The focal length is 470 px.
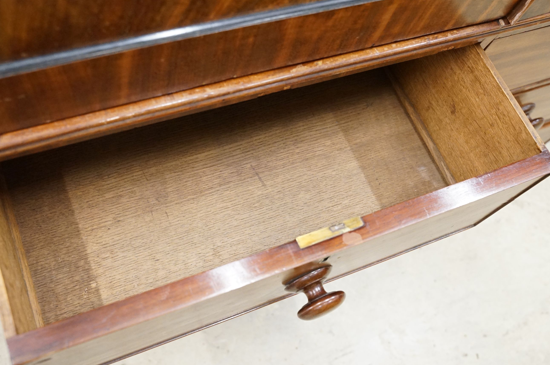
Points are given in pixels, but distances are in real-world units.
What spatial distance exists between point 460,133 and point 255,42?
38cm

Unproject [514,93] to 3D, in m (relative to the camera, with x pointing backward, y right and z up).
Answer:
(-0.90, 0.45, 0.17)

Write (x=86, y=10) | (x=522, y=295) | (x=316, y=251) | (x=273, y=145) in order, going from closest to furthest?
(x=86, y=10) < (x=316, y=251) < (x=273, y=145) < (x=522, y=295)

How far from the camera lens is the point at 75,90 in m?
0.41

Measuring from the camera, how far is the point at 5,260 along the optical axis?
459 millimetres

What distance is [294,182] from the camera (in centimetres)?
66

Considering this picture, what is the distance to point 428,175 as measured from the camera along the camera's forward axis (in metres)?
0.72

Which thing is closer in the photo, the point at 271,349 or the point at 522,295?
the point at 271,349

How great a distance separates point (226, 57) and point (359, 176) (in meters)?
0.30

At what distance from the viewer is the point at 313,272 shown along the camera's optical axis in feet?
1.70

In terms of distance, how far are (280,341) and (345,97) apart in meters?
0.51

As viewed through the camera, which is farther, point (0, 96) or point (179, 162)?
point (179, 162)

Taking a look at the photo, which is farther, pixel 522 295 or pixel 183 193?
pixel 522 295

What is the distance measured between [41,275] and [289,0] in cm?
40

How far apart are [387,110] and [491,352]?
0.63 metres

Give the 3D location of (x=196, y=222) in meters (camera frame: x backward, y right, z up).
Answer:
(-0.60, -0.10, -0.05)

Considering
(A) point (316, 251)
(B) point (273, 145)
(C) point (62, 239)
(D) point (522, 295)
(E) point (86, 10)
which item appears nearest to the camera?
(E) point (86, 10)

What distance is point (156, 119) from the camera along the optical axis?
1.54 feet

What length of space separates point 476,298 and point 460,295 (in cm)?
4

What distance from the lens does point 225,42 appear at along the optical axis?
1.44ft

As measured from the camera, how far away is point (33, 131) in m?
0.42

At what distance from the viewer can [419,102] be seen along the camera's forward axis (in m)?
0.74

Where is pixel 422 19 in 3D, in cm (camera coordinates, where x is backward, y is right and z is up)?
(-56, 17, 19)
